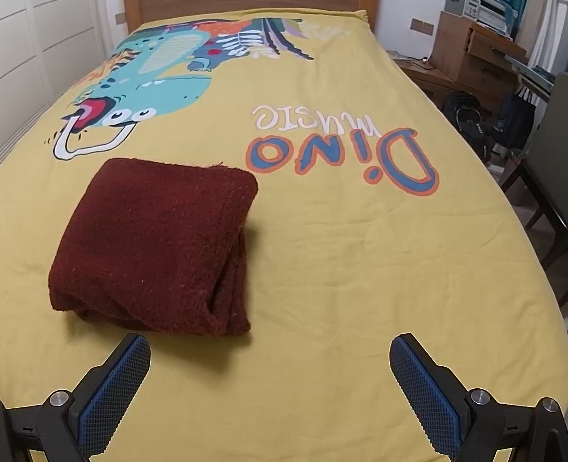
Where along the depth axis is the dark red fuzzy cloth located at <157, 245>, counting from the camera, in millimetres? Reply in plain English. The distance from the camera to the dark red fuzzy cloth located at <157, 245> is 279 millimetres.
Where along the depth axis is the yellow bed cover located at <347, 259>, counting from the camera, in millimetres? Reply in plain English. The distance from the camera to the yellow bed cover located at <347, 259> is 360 millimetres.
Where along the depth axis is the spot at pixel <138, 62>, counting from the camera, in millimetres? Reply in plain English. The distance from the camera to the spot at pixel <138, 62> is 947 millimetres.
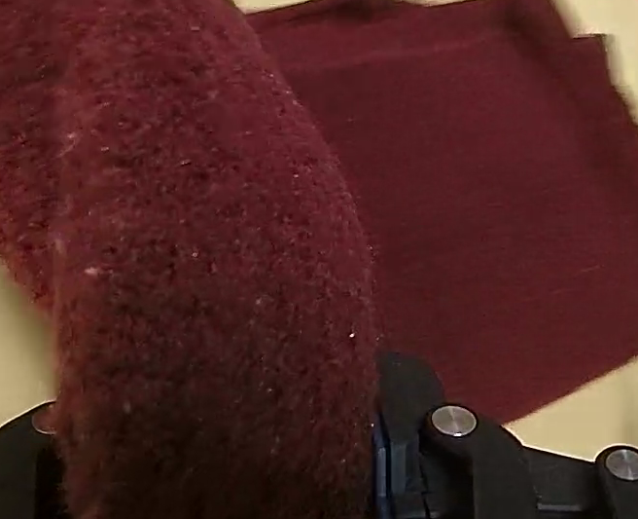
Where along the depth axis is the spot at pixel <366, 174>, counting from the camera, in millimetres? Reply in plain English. The distance from the camera to the spot at pixel <366, 174> is 258 millimetres.
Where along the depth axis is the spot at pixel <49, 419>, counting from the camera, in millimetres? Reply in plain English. The distance from the camera to the spot at pixel <49, 419> is 76 millimetres.
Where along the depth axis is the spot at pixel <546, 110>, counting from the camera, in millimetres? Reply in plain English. The distance from the camera to the spot at pixel <546, 110> is 299 millimetres.
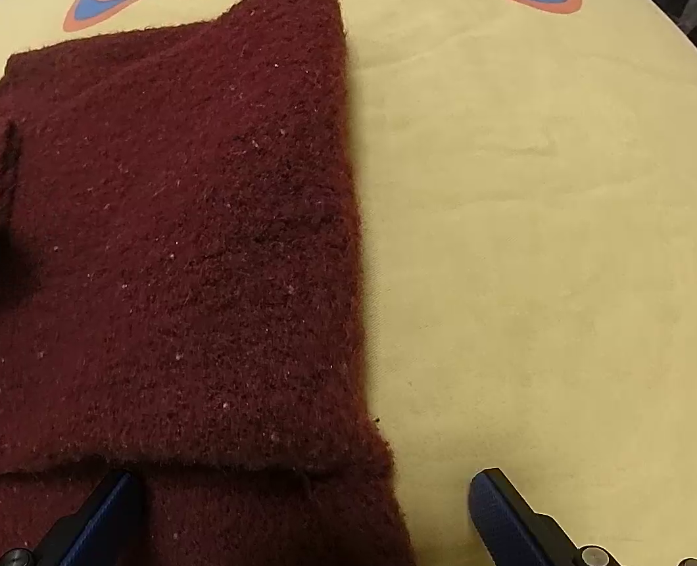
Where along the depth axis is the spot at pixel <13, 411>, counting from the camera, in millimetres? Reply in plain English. The distance from the camera to the spot at pixel <13, 411> is 100 millimetres.
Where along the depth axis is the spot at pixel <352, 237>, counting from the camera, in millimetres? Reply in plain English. The distance from the camera to the spot at pixel <352, 237> is 122 millimetres.
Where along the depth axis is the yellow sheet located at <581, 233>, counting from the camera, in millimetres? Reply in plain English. The distance from the camera to the yellow sheet located at <581, 233> is 130 millimetres.
